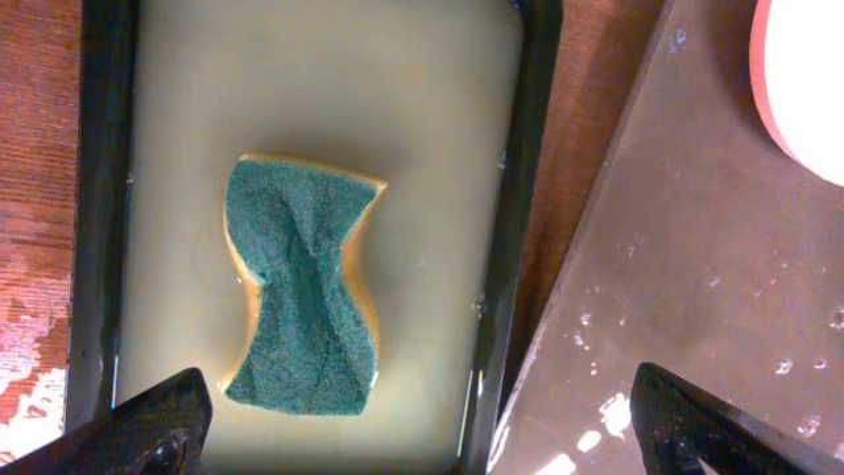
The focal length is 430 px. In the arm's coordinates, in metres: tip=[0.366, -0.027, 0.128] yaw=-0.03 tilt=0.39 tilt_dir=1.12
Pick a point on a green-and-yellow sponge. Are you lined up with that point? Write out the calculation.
Green-and-yellow sponge: pixel (301, 283)
Spot straight below the gripper: (380, 277)
Offset right in the picture ≈ -0.037 m
Offset up in the picture ≈ 0.003 m
Picture right, in the arm's axes = (cos(yaw), sin(yaw)) = (cos(-0.03), sin(-0.03)) = (1.000, -0.030)
Picture up, in the arm's axes = (-sin(yaw), cos(yaw)) = (0.030, 1.000)
Move = offset right · picture right + offset up · picture up = -0.037 · (1.000, -0.030) + 0.003 · (0.030, 1.000) = (-0.037, 0.004) m
New position = tip + move = (0.366, -0.027) + (-0.037, 0.004) = (0.329, -0.023) m
Length of the move = √((-0.037)² + 0.004²) = 0.037 m
Lined up (within 0.02 m)? 0.037 ≥ 0.02, so no
